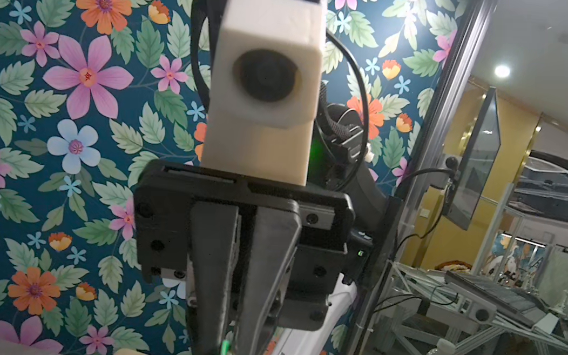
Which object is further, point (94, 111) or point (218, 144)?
point (94, 111)

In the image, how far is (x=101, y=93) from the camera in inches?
26.34

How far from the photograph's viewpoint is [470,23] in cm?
74.9

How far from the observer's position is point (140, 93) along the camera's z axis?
26.74 inches

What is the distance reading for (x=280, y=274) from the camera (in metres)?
0.142

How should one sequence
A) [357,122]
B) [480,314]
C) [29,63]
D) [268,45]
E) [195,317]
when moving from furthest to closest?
[480,314]
[29,63]
[357,122]
[195,317]
[268,45]

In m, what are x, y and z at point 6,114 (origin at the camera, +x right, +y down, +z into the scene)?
(-0.480, -0.097, 0.648)

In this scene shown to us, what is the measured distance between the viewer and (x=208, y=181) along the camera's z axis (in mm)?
171

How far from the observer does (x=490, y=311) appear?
723 millimetres

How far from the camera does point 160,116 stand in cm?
68.7

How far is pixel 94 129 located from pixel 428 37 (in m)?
0.658

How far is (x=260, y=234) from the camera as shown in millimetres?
150

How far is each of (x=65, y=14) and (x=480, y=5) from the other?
2.465 feet

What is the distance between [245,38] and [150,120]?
0.616 metres

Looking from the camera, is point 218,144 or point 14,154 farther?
point 14,154

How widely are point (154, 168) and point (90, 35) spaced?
59.4 cm

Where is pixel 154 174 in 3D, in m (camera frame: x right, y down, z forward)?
(-0.060, 0.000, 0.170)

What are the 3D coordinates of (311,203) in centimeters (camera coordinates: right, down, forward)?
(1.3, 1.4, 18.1)

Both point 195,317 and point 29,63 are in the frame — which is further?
point 29,63

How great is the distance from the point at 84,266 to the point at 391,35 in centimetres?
72.4

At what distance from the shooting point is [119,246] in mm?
691

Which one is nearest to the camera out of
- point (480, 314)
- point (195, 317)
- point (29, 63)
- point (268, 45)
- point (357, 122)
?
point (268, 45)

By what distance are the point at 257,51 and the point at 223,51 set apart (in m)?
0.011
